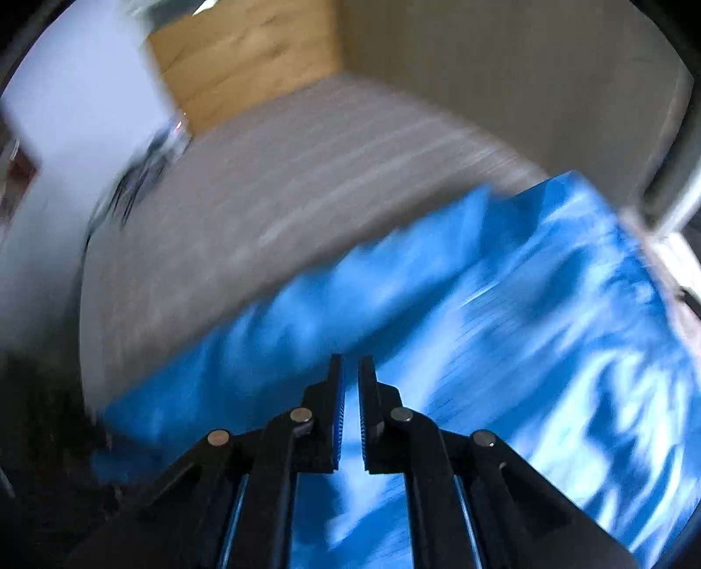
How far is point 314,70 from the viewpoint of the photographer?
17.06 inches

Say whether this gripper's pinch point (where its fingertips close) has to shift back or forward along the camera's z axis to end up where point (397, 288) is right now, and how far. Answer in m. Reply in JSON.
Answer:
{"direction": "forward", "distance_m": 0.066}

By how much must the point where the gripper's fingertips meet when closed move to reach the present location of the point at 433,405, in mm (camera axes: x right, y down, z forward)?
(53, 38, 28)

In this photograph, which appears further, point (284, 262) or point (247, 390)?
point (284, 262)

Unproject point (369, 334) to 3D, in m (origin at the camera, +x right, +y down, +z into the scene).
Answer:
(0.013, 0.030, 0.185)

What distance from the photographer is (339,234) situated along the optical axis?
0.856 ft

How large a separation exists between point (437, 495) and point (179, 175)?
521mm

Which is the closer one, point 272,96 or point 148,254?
point 148,254

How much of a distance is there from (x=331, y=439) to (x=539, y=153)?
358 mm

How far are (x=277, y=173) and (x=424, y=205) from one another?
0.193m

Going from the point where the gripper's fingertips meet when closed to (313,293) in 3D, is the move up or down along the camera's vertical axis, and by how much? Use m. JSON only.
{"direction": "up", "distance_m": 0.035}

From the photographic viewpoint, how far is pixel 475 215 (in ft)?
0.677

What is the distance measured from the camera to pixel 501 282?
0.625ft

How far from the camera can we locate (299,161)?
12.84 inches

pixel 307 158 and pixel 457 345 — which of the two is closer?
pixel 457 345

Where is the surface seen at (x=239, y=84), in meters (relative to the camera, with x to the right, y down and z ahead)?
(-0.224, -0.420, 0.394)

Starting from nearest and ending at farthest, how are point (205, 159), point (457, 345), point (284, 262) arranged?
point (457, 345), point (284, 262), point (205, 159)

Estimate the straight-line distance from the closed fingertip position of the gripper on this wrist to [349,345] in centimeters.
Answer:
5.4

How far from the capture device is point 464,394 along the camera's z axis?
0.159m

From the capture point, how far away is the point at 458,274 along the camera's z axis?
192 millimetres

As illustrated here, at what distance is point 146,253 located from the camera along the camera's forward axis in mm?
300

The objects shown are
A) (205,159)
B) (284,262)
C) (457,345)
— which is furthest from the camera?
(205,159)

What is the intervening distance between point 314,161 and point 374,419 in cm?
32.8

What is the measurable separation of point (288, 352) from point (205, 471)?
13.9cm

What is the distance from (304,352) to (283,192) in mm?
204

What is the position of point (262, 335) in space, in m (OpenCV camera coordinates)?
(-0.065, 0.033, 0.191)

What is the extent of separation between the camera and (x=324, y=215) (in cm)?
27.5
